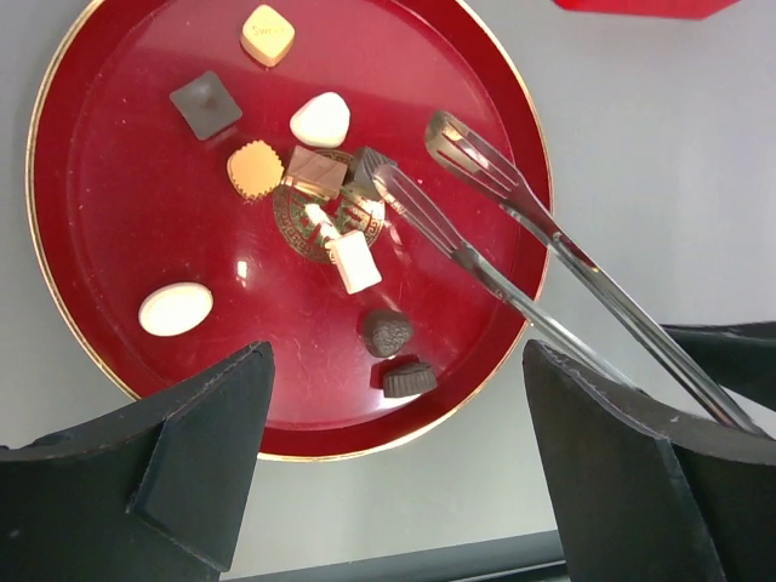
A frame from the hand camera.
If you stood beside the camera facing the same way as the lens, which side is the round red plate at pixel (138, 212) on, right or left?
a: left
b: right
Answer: a
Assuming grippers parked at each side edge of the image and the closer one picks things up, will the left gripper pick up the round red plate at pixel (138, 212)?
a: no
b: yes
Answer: b
